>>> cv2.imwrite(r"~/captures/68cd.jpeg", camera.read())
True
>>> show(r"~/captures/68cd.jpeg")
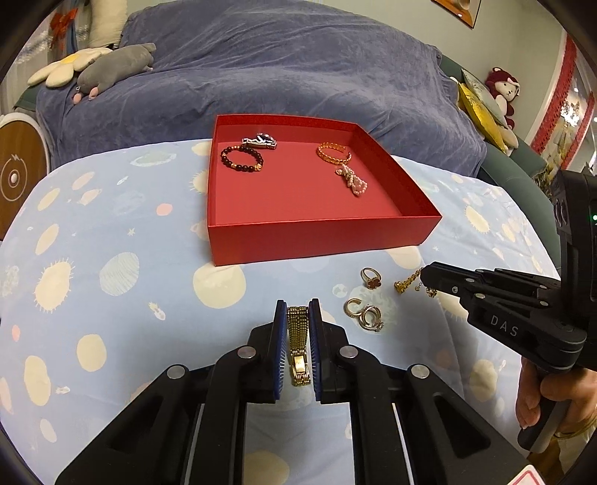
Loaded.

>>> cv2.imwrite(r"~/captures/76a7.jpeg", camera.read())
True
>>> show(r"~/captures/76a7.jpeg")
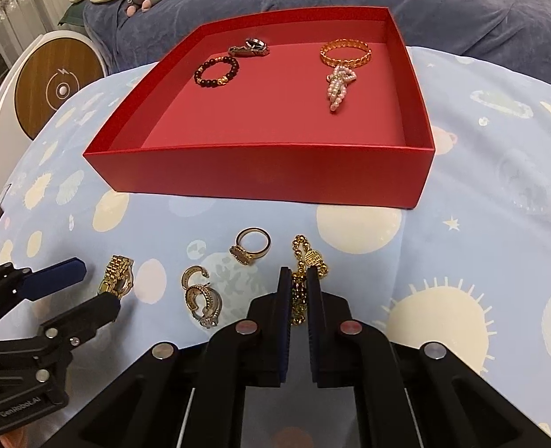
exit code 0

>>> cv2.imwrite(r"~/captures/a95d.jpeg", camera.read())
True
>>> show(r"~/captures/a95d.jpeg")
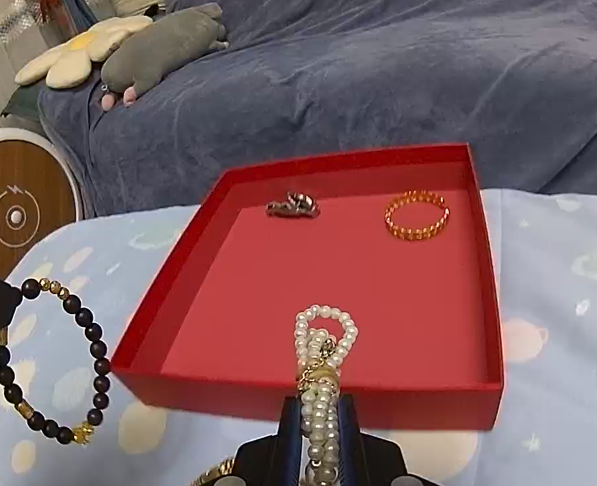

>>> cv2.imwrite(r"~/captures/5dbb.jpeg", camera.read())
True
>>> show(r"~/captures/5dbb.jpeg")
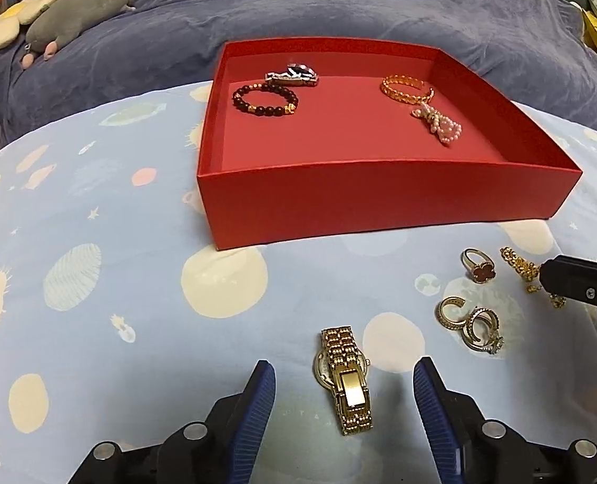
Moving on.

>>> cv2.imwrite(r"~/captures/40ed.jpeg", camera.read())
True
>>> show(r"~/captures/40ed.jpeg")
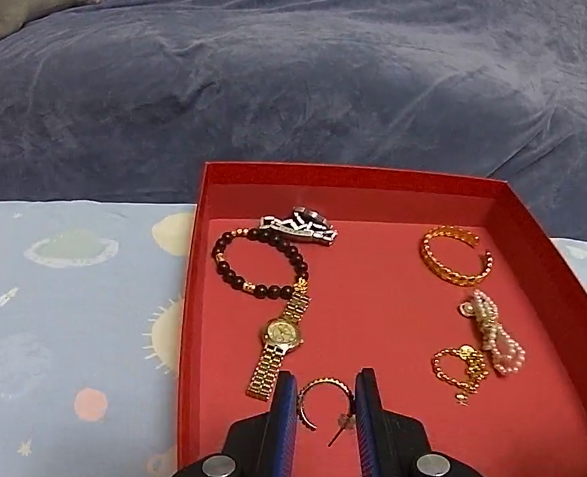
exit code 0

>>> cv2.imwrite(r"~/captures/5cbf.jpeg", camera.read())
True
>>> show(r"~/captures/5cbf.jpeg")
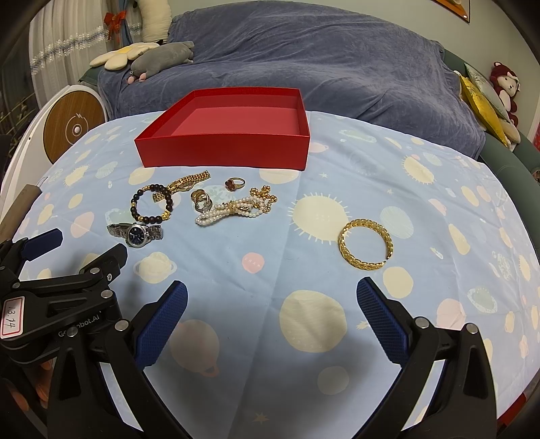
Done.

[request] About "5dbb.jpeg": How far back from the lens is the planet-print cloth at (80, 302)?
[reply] 0.152 metres
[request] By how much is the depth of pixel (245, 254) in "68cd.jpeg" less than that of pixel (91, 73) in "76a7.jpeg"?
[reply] 0.632 metres
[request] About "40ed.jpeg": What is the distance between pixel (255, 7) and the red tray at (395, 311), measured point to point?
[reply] 0.908 metres
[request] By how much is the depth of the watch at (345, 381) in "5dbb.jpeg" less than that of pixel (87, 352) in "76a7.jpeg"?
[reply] 0.025 metres
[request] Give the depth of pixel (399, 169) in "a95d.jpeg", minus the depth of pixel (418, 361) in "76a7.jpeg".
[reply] 0.301 metres
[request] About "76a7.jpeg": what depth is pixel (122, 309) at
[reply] 0.156 metres
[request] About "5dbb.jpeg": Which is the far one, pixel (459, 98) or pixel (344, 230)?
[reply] pixel (459, 98)
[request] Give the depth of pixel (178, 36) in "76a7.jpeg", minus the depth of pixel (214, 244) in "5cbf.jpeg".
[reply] 0.545 metres
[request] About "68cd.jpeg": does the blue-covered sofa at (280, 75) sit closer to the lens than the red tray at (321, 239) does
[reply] no
